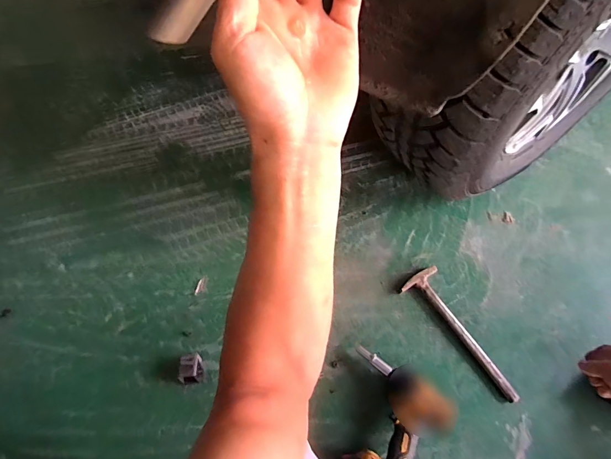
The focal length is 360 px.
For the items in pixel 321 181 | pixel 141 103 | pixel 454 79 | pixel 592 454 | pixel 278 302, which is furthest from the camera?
pixel 141 103

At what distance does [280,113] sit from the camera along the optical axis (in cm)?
21.4

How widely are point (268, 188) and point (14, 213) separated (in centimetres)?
97.8

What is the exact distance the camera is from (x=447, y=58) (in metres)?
0.392

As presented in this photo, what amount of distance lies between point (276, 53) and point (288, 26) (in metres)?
0.041

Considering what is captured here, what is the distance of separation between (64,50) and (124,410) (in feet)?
3.662

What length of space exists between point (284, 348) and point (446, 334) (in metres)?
0.588

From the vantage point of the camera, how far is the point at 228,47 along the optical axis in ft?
0.665

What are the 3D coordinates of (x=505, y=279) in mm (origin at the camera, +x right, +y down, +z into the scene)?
(454, 114, 826)

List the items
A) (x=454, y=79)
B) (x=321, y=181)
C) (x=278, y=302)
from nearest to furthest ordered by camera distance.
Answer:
(x=321, y=181) → (x=278, y=302) → (x=454, y=79)

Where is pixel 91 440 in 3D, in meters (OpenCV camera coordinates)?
(-0.396, 0.390, 0.673)

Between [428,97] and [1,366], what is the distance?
93.1cm

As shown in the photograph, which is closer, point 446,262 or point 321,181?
point 321,181

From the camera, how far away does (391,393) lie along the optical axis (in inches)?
28.18

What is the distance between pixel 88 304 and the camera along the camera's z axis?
2.641 feet

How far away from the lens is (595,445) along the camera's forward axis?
0.666 meters

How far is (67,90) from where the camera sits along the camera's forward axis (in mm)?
1121

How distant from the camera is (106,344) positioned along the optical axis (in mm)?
772

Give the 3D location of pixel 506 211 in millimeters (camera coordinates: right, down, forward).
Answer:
(509, -45, 918)

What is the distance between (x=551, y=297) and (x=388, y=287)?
0.353 metres

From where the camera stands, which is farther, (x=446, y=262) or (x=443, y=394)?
(x=446, y=262)

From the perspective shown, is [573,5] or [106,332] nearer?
[573,5]

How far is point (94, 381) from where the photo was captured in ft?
2.411
